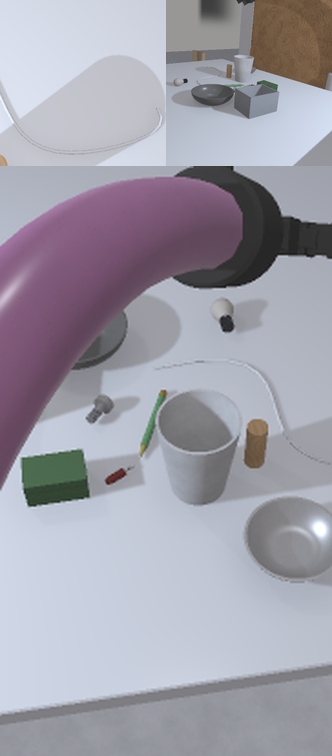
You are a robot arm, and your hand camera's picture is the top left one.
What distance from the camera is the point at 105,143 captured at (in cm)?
46.3

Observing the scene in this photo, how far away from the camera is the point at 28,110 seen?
1.470ft

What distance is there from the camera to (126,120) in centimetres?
47.8

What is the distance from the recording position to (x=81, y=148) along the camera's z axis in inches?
17.87
